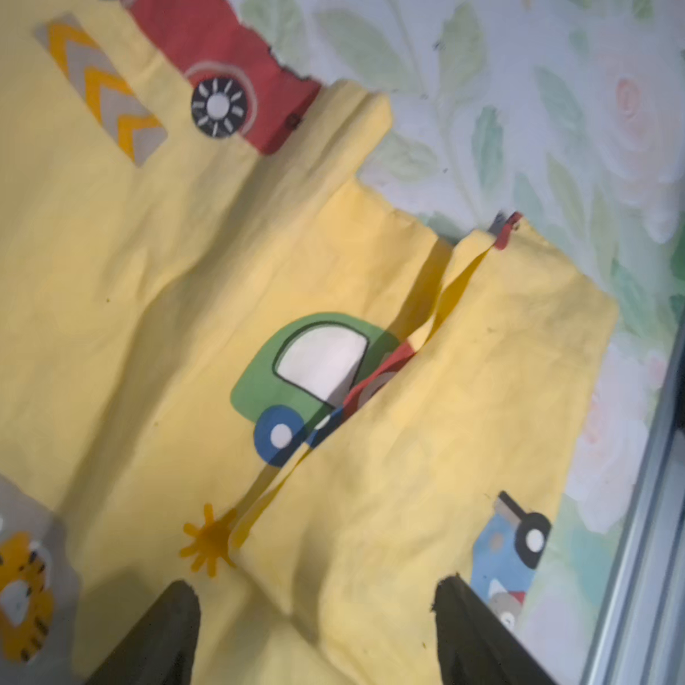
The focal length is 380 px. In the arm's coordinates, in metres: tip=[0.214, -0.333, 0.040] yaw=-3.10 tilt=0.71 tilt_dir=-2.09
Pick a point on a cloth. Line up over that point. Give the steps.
Cloth: at (55, 303)
Where the gripper would land: (282, 552)
Offset right in the picture ~ -0.063 m
Offset up in the picture ~ 0.067 m
Picture right, in the arm's axes = (cos(yaw), sin(yaw)) = (cos(-3.10), sin(-3.10)) = (-0.999, -0.042)
Picture up, in the arm's axes = (-sin(yaw), cos(yaw)) = (0.042, -0.999)
Move = offset right * picture right + offset up * picture up = -0.063 * (-0.999, -0.042) + 0.067 * (0.042, -0.999) = (0.066, -0.064) m
Goal = tip + move = (0.214, -0.333) + (0.066, -0.064) = (0.280, -0.397) m
Length of the move = sqrt(0.066**2 + (-0.064)**2) = 0.092 m
Already lined up (within 0.02 m)? 0.092 >= 0.02, so no
